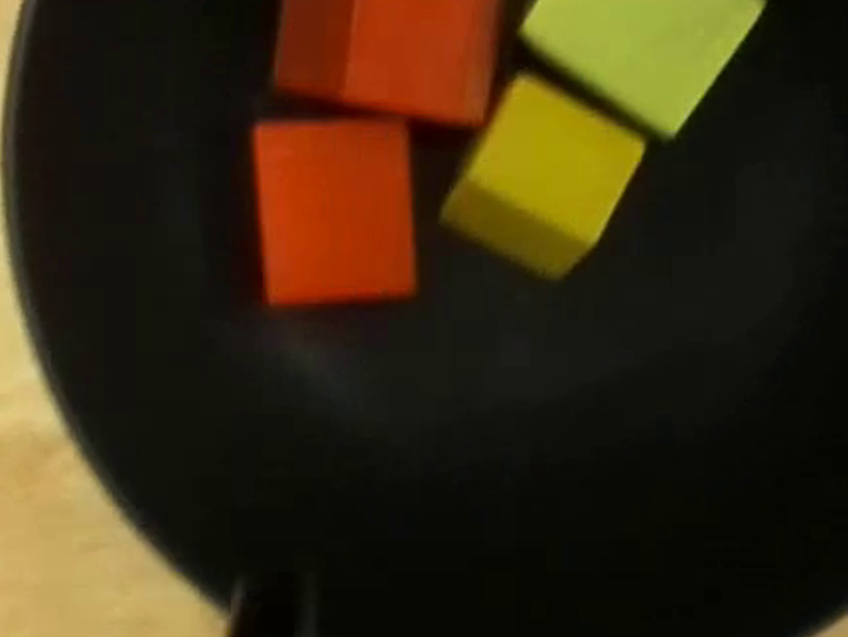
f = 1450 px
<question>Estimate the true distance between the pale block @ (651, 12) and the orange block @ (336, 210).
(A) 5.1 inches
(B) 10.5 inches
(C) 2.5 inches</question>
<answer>(C) 2.5 inches</answer>
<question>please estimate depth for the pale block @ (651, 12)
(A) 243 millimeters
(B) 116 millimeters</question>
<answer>(A) 243 millimeters</answer>
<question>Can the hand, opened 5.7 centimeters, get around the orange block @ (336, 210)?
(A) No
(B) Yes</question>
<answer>(B) Yes</answer>
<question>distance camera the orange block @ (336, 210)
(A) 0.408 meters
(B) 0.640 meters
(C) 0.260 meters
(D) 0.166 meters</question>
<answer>(C) 0.260 meters</answer>
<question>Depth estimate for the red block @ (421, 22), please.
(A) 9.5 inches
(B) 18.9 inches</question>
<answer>(A) 9.5 inches</answer>
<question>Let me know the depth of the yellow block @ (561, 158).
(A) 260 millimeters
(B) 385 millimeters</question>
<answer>(A) 260 millimeters</answer>
